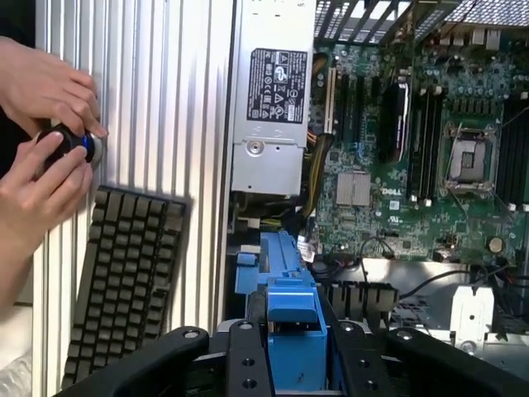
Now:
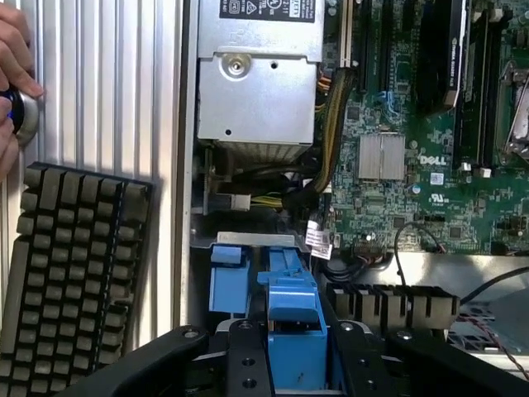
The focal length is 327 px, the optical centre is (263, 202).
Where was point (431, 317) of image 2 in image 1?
[379, 303]
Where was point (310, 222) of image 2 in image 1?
[299, 236]
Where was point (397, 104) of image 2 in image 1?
[367, 150]
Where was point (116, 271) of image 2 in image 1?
[160, 267]
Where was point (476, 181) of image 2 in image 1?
[422, 208]
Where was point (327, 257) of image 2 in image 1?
[311, 261]
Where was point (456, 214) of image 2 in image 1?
[408, 231]
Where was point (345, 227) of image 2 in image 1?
[326, 238]
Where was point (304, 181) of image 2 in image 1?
[296, 208]
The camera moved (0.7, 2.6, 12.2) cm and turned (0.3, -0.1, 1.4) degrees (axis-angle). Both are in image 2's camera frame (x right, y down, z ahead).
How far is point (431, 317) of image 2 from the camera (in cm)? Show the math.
Same point in image 1: (379, 303)
Lens distortion: small
With the camera's turn undone = (379, 303) rotated by (-0.3, 0.1, -1.4) degrees = (382, 302)
Shift in x = 382 - 431 = -49 px
Pixels from centre = 382 - 263 = 119 px
Depth = (focal length × move right - pixels from centre × move ahead) / shift = (327 × 0.7 - 119 × 12.2) / (-49) = (228.9 - 1451.8) / (-49) = -1222.9 / (-49) = 25.0 cm
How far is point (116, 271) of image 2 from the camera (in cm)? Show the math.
Same point in image 1: (160, 267)
Lens distortion: small
With the camera's turn undone = (160, 267) rotated by (-0.3, 0.1, -1.4) degrees = (162, 271)
Shift in x = 162 - 116 = 46 px
Pixels from centre = 162 - 263 = -101 px
Depth = (focal length × move right - pixels from centre × move ahead) / shift = (327 × 0.7 - (-101) × 12.2) / 46 = (228.9 - (-1232.2)) / 46 = 1461.1 / 46 = 31.8 cm
